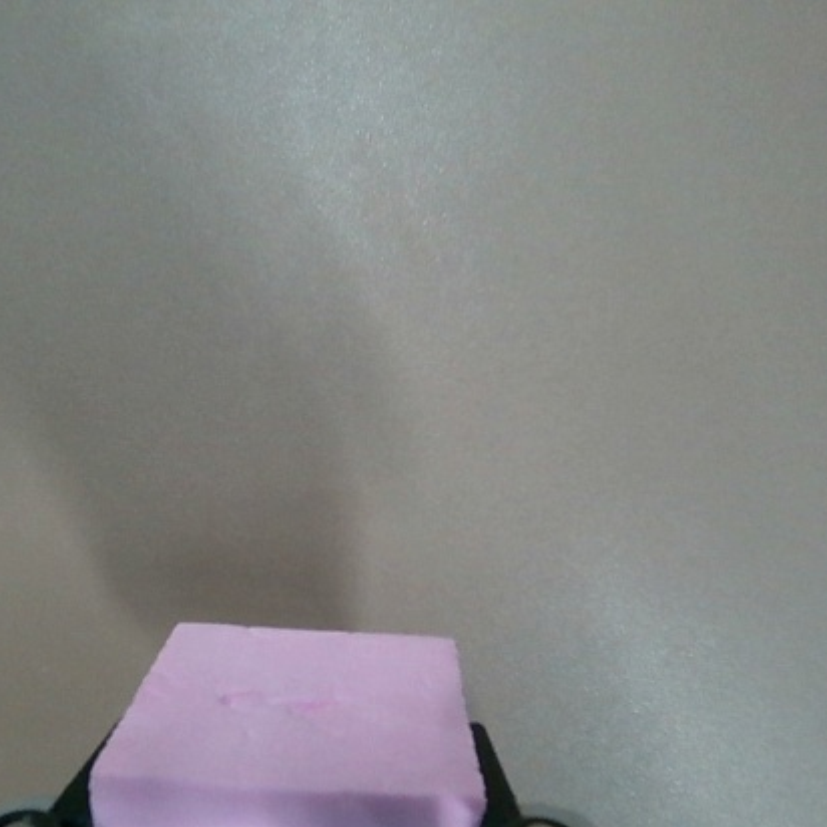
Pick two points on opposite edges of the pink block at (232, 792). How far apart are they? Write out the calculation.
True span ≈ 5.9 cm
Endpoints: (91, 792), (482, 792)
Span in the image = 482 - 91 = 391 px
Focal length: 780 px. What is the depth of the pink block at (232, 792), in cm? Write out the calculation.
Distance from the camera = focal length · true span / span in the image = 780 · 5.9 / 391 = 11.8 cm
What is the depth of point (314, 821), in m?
0.12
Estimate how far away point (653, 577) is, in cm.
23.6
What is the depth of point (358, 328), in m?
0.23
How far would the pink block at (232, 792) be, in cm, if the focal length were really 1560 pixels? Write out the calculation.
Distance from the camera = focal length · true span / span in the image = 1560 · 5.9 / 391 = 23.5 cm
